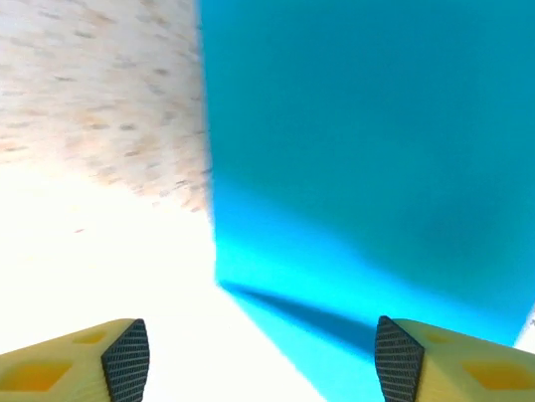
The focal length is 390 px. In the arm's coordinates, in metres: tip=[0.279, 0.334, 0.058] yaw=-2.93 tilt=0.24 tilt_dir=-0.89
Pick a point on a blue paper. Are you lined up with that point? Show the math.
Blue paper: at (391, 114)
Spot straight below the gripper: (275, 264)
Error right in the image ≈ 0.035 m
Error up in the image ≈ 0.050 m
Image right, in the arm's axes = (cos(yaw), sin(yaw)) = (cos(-2.93), sin(-2.93)) = (-0.978, -0.210)
Image up, in the arm's axes = (-sin(yaw), cos(yaw)) = (0.210, -0.978)
Move = error right · image right + error up · image up = 0.035 · (-0.978, -0.210) + 0.050 · (0.210, -0.978) = (-0.024, -0.056) m
Target = tip + move = (0.279, 0.334) + (-0.024, -0.056) = (0.255, 0.278) m
Length of the move = √((-0.024)² + (-0.056)²) = 0.061 m
Lined up (within 0.02 m)? 0.061 ≥ 0.02, so no
